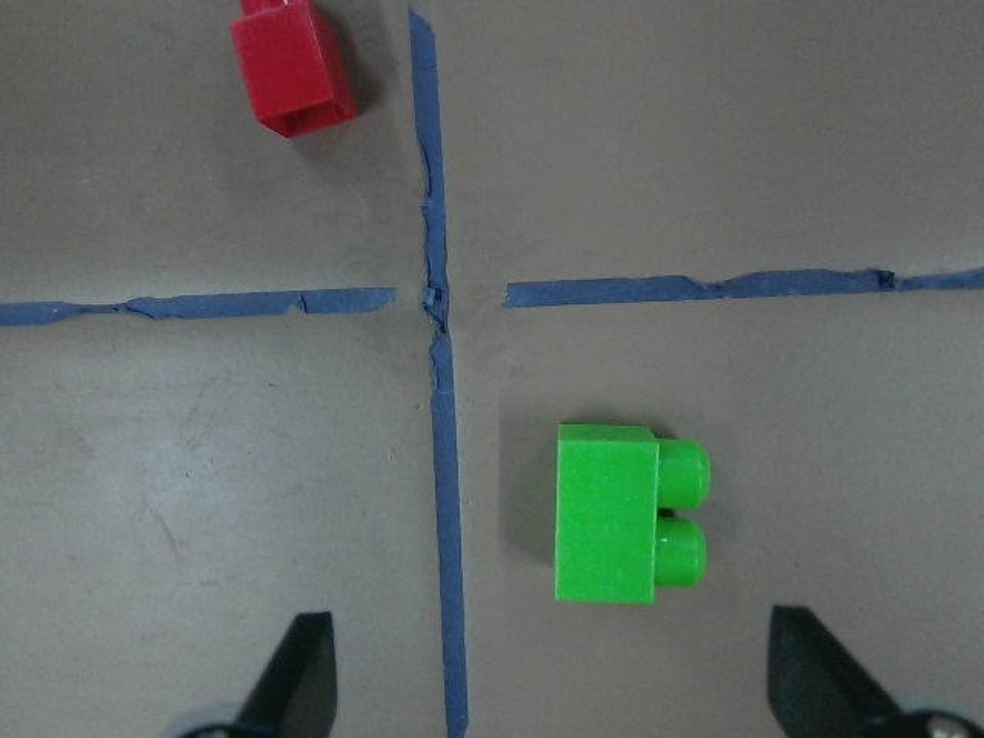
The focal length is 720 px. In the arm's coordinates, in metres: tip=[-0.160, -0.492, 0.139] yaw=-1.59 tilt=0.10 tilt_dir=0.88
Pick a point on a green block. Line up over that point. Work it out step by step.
Green block: pixel (620, 552)
Going straight down, the gripper lands at: (551, 489)
Error right in the image ~ 0.025 m
Error up in the image ~ -0.018 m
Image right, in the arm's axes = (cos(yaw), sin(yaw)) = (cos(-1.59), sin(-1.59)) = (-0.019, -1.000)
Image up, in the arm's axes = (-sin(yaw), cos(yaw)) = (1.000, -0.019)
Move = error right * image right + error up * image up = 0.025 * (-0.019, -1.000) + (-0.018) * (1.000, -0.019) = (-0.018, -0.025) m
New position = tip + move = (-0.160, -0.492) + (-0.018, -0.025) = (-0.178, -0.517) m
Length of the move = sqrt((-0.018)**2 + (-0.025)**2) = 0.031 m
Lined up already (within 0.02 m)? 0.031 >= 0.02, so no
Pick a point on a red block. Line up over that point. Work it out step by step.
Red block: pixel (285, 45)
Going straight down, the gripper lands at: (551, 489)
Error right in the image ~ -0.092 m
Error up in the image ~ 0.171 m
Image right, in the arm's axes = (cos(yaw), sin(yaw)) = (cos(-1.59), sin(-1.59)) = (-0.019, -1.000)
Image up, in the arm's axes = (-sin(yaw), cos(yaw)) = (1.000, -0.019)
Move = error right * image right + error up * image up = -0.092 * (-0.019, -1.000) + 0.171 * (1.000, -0.019) = (0.173, 0.089) m
New position = tip + move = (-0.160, -0.492) + (0.173, 0.089) = (0.013, -0.403) m
Length of the move = sqrt(0.173**2 + 0.089**2) = 0.195 m
Lined up already (within 0.02 m)? 0.195 >= 0.02, so no
